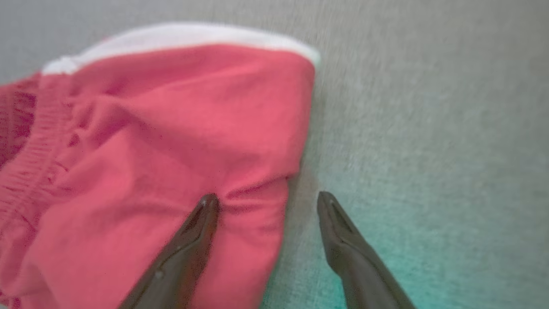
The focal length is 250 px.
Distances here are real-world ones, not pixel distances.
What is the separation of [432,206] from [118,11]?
0.829ft

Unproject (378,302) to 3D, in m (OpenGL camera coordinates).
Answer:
(0.026, -0.037, -0.059)

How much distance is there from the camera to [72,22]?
0.208m

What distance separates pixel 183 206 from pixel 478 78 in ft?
0.491

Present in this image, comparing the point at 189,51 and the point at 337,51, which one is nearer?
the point at 189,51

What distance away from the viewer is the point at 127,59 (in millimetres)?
111

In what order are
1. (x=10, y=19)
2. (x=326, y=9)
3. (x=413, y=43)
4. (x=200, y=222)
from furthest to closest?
(x=10, y=19) → (x=326, y=9) → (x=413, y=43) → (x=200, y=222)

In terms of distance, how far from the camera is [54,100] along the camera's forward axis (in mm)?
114

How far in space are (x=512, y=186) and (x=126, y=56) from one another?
6.87 inches

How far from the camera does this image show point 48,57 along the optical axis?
0.193m

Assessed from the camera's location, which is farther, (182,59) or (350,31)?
(350,31)

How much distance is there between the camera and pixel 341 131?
122mm

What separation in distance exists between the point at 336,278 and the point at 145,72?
122mm

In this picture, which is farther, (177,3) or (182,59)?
(177,3)

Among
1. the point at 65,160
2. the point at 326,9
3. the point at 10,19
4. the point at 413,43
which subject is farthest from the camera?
the point at 10,19

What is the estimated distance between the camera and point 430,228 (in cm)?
10.0

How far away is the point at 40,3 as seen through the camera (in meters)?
0.240

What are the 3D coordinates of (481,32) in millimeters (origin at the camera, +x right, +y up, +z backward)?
(109, 64, -137)

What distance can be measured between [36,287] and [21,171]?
5.3 centimetres

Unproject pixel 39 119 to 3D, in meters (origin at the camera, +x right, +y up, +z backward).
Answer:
(-0.113, 0.017, -0.113)

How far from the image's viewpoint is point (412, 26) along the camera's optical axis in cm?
14.4

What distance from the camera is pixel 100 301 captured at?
0.080 meters

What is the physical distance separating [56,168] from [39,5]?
0.804 ft
